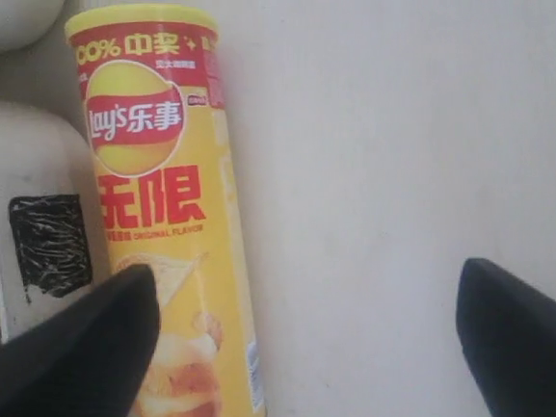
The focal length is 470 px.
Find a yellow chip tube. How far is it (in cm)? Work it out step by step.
Location: (169, 240)
Edges: (108, 241), (239, 218)
Apparent size = √((239 - 108)² + (241 - 218)²) = 133 px
Actual size ≈ 6.1 cm
Distance from the camera = focal length · actual size / apparent size = 470 · 6.1 / 133 = 21.6 cm
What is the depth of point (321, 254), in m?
0.269
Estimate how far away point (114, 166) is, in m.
0.212
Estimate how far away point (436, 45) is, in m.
0.245
